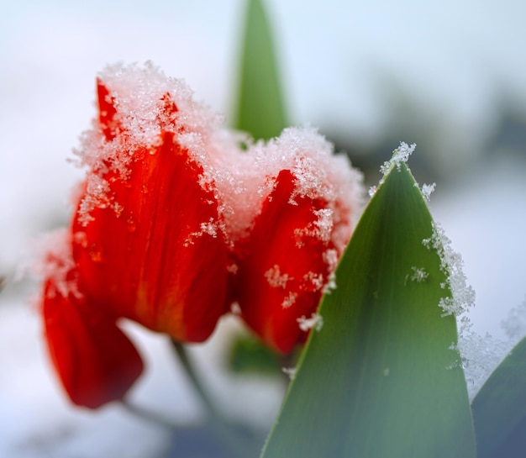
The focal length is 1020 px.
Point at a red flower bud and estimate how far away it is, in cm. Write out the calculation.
Location: (294, 237)
Endpoints: (269, 344), (318, 134)
Apparent size = √((318 − 269)² + (344 − 134)²) = 216 px
True size ≈ 4.1 cm
Distance from the camera = focal length × true size ÷ apparent size = 1020 × 4.1 ÷ 216 = 19.4 cm
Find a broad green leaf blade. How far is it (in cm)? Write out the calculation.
Location: (381, 348)
Endpoints: (363, 456), (403, 164)
Apparent size = √((403 − 363)² + (456 − 164)²) = 295 px
True size ≈ 5.3 cm
Distance from the camera = focal length × true size ÷ apparent size = 1020 × 5.3 ÷ 295 = 18.3 cm
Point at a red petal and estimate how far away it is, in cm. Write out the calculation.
Location: (157, 246)
Endpoints: (164, 100), (165, 332)
Apparent size = √((165 − 164)² + (332 − 100)²) = 232 px
True size ≈ 4.4 cm
Distance from the camera = focal length × true size ÷ apparent size = 1020 × 4.4 ÷ 232 = 19.3 cm
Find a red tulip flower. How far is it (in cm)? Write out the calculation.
Location: (187, 232)
Endpoints: (46, 323), (328, 144)
Apparent size = √((328 − 46)² + (323 − 144)²) = 334 px
True size ≈ 6.4 cm
Distance from the camera = focal length × true size ÷ apparent size = 1020 × 6.4 ÷ 334 = 19.5 cm
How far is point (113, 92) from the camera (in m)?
0.20
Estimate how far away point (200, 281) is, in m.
0.19
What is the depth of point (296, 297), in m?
0.20
